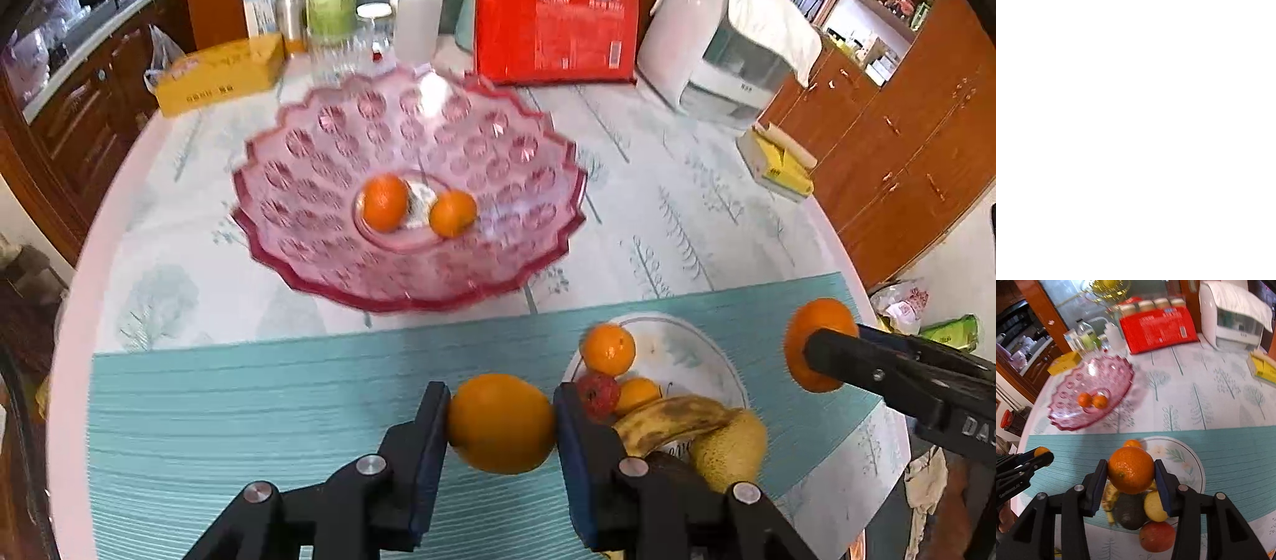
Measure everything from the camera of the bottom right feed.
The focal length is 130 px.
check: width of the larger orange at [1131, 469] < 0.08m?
yes
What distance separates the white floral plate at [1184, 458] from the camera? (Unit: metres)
0.254
